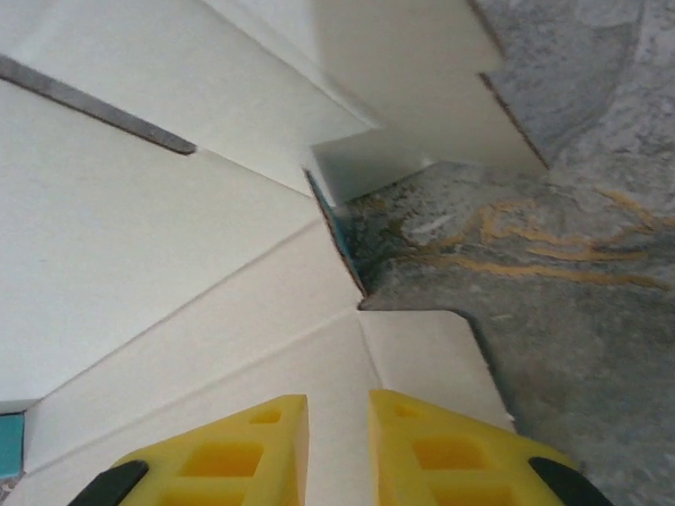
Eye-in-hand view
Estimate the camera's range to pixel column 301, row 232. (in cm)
Around 12.2 cm.

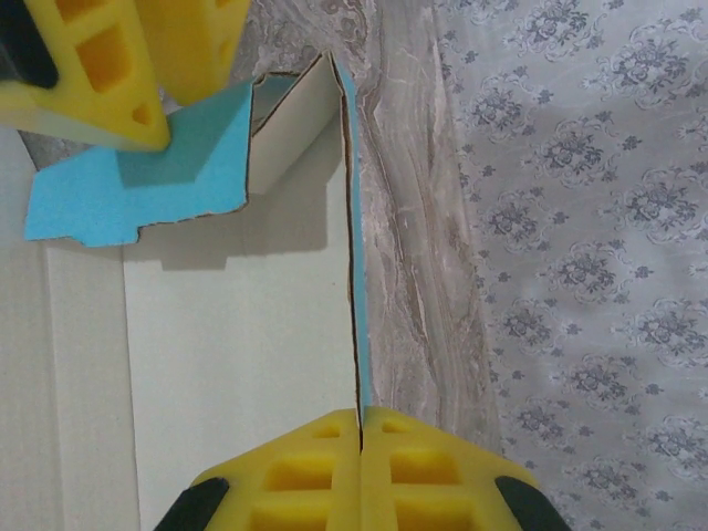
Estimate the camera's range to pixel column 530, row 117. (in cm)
Around 41.6 cm.

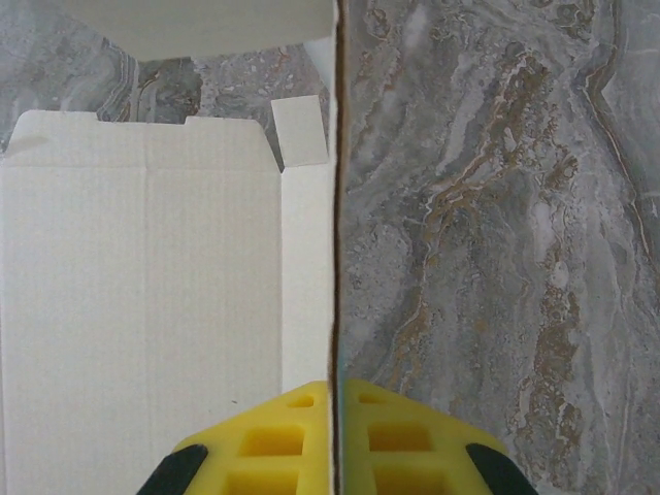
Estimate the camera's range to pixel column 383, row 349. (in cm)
Around 23.4 cm.

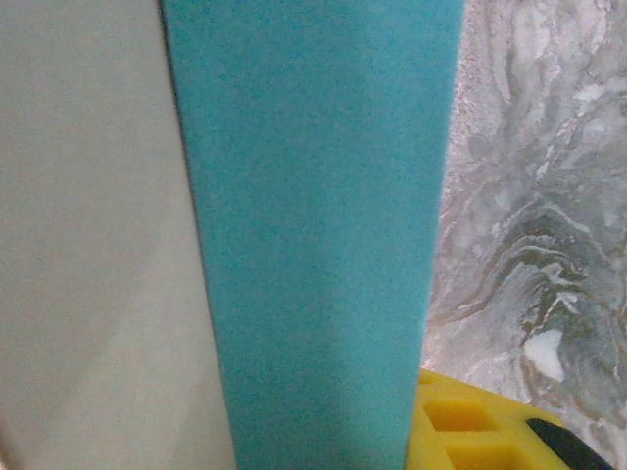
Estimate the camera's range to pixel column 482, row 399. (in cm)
Around 6.8 cm.

